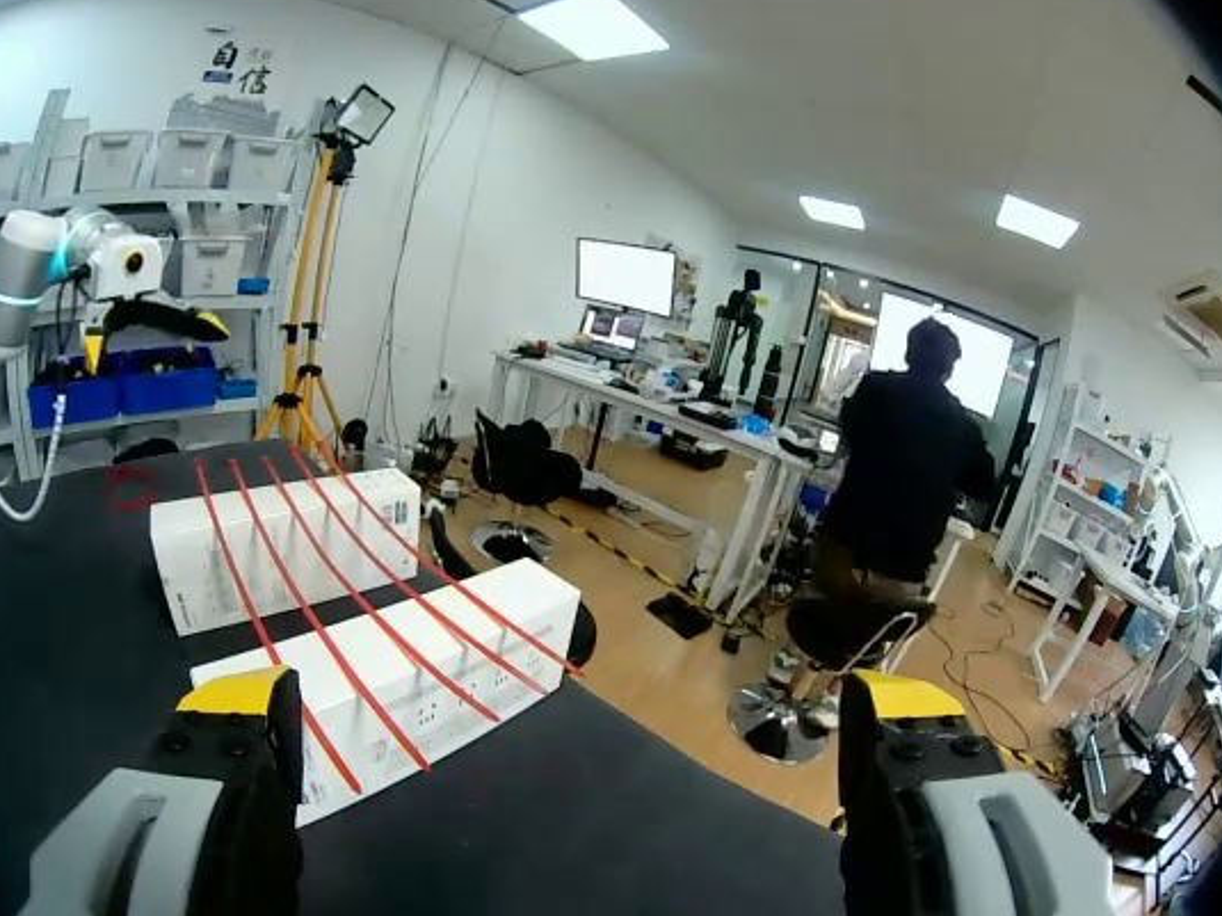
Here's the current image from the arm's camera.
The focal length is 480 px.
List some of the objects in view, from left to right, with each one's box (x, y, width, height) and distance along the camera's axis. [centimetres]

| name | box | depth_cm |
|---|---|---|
| white rectangular box | [151, 461, 269, 174] | 32.6 |
| white storage bin | [180, 235, 67, 62] | 127.9 |
| white rectangular box | [192, 560, 388, 267] | 34.8 |
| white storage bin | [228, 137, 69, 55] | 126.7 |
| black office chair | [473, 411, 109, 151] | 193.2 |
| white desk | [487, 352, 326, 272] | 164.2 |
| white computer monitor | [576, 238, 102, 80] | 239.2 |
| black office chair | [729, 592, 205, 171] | 104.4 |

